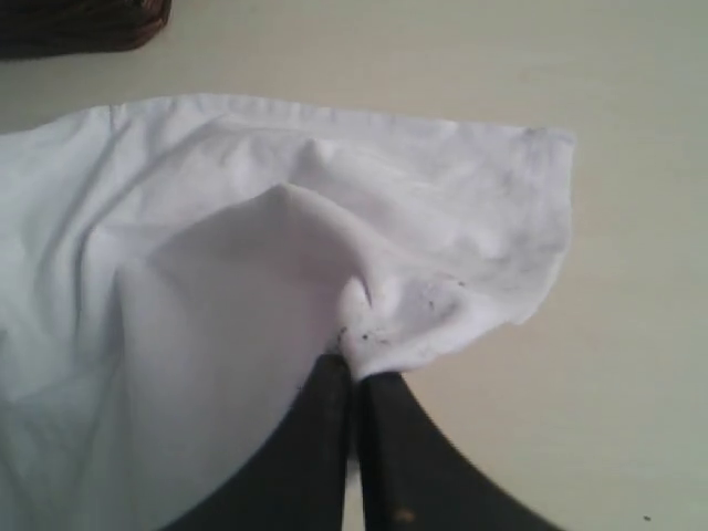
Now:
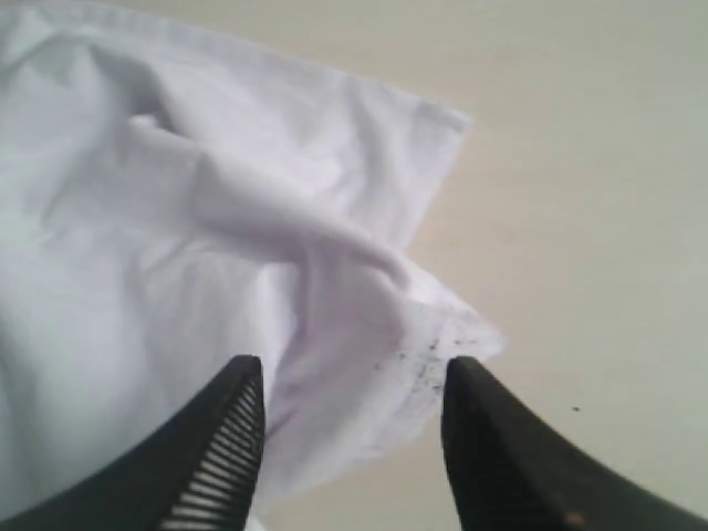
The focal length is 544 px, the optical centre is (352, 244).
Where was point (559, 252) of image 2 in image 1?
[643, 363]
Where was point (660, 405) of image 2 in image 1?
out of view
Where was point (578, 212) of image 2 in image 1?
[663, 329]
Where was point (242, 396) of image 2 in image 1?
on the gripper
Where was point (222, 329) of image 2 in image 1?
hidden
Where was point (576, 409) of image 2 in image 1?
[647, 519]
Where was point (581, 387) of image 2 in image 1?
[658, 497]
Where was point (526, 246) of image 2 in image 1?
[611, 353]
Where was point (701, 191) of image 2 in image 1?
out of view
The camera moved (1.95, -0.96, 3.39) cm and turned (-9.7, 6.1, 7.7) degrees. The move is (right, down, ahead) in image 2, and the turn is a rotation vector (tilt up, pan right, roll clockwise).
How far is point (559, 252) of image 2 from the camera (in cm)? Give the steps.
Match in image 1: (643, 363)
Lens distortion: small
With the camera's turn undone = (643, 363) rotated by (9.7, -6.1, -7.7) degrees = (575, 232)
Parallax in y = 232 - 252 = -20 px
Pixels from centre = 232 - 244 = -12 px
Depth = (focal length * move down - pixels from centre * move ahead) / parallax = (544 * (-0.96) - (-12) * 3.39) / (-20) = (-522.24 - (-40.68)) / (-20) = -481.56 / (-20) = 24.1 cm
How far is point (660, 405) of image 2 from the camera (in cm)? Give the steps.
Match in image 1: out of view, so can't triangulate
Depth: about 21.6 cm
